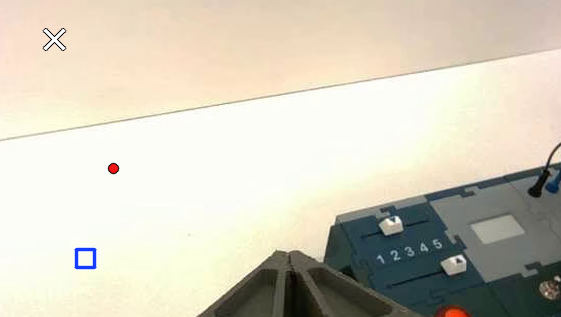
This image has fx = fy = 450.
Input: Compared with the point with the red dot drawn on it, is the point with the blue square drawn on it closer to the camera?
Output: Yes
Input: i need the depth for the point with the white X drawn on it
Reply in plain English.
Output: Its depth is about 0.562 m.
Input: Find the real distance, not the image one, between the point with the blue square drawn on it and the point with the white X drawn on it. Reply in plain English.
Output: The distance is about 0.282 m.
